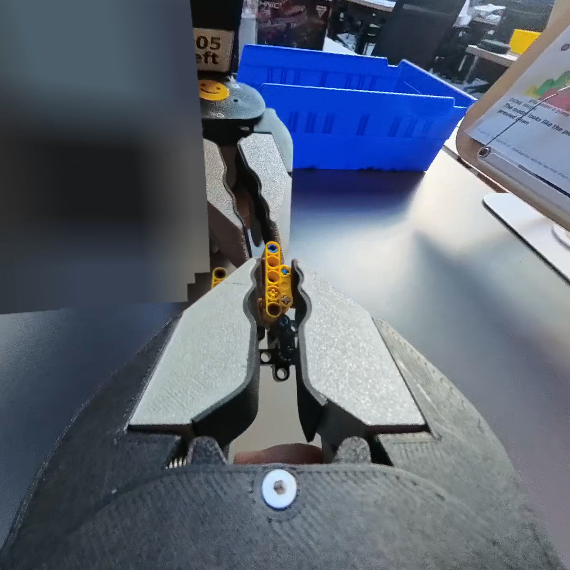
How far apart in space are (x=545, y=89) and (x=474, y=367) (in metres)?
0.306

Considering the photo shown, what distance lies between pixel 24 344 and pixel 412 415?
0.804ft

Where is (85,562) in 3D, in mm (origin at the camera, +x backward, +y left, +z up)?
(-40, 29, -40)

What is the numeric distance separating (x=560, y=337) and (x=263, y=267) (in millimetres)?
281

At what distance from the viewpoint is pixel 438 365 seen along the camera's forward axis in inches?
8.79

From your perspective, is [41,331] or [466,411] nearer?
[466,411]

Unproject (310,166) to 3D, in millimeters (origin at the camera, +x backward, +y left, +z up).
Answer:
(-418, -36, 167)

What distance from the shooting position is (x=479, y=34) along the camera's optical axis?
3.836 metres

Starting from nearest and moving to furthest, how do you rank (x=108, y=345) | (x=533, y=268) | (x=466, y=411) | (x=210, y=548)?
(x=210, y=548), (x=466, y=411), (x=108, y=345), (x=533, y=268)

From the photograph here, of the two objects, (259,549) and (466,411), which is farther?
(466,411)

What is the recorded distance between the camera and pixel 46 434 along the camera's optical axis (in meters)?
0.160

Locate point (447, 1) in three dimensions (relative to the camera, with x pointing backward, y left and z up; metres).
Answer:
(-1.234, -0.666, 1.165)

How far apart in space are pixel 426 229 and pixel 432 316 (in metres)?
0.138

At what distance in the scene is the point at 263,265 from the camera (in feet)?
0.469

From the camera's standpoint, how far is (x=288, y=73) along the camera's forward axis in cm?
49.2

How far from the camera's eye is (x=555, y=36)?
317 millimetres

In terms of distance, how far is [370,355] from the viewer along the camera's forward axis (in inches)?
3.23

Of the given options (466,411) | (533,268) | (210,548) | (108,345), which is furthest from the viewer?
(533,268)

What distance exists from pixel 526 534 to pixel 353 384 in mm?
38

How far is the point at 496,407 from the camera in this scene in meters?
0.205

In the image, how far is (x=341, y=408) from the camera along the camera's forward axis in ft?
0.219

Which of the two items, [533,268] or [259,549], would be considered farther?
[533,268]
